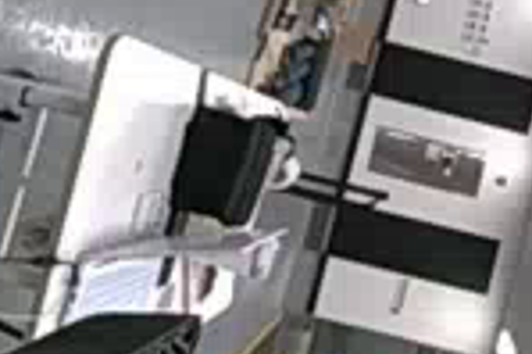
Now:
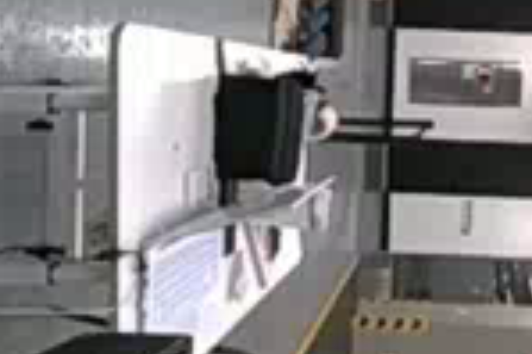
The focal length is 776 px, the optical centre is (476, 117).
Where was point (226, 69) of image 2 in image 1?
[205, 101]
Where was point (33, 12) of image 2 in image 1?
[23, 2]
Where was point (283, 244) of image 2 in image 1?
[216, 287]
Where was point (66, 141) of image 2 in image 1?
[22, 135]
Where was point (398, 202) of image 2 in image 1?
[334, 266]
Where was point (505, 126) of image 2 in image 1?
[457, 213]
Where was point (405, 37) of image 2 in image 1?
[377, 105]
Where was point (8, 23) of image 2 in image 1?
out of view
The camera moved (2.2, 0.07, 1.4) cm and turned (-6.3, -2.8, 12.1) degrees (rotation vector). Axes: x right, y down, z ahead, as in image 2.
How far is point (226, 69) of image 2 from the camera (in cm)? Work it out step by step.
Match in image 1: (205, 101)
Lens distortion: small
With the camera's turn undone = (205, 101) rotated by (6.3, 2.8, -12.1) degrees = (239, 69)
Disparity in x = 239 - 226 = 13 px
Pixels from centre = 239 - 476 = -237 px
Depth = (focal length * move right - pixels from centre * move ahead) / disparity = (776 * 2.2 - (-237) * 1.4) / 13 = (1707.2 - (-331.8)) / 13 = 2039 / 13 = 156.8 cm
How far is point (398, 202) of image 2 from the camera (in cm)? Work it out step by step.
Match in image 1: (334, 266)
Lens distortion: small
With the camera's turn undone = (334, 266) rotated by (6.3, 2.8, -12.1) degrees = (399, 201)
Disparity in x = 399 - 398 = 1 px, too small to triangulate
Depth ~ 885.9 cm
